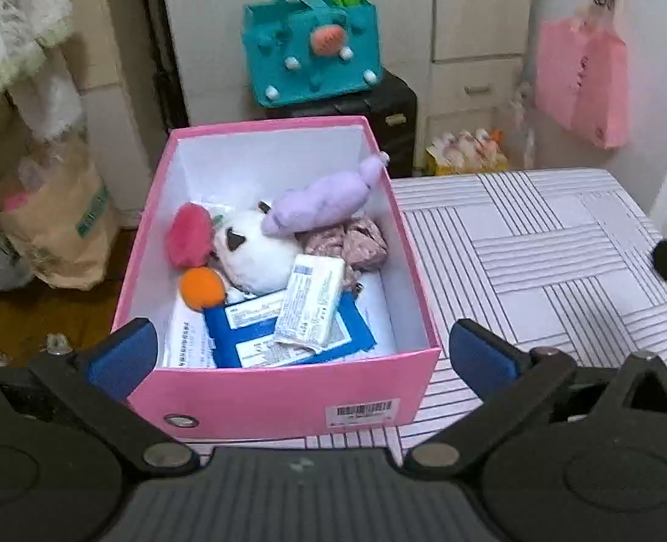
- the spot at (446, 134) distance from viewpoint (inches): 54.6
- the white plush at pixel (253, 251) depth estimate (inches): 15.4
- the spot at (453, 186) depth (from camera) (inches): 21.6
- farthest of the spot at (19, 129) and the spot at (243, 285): spot at (19, 129)
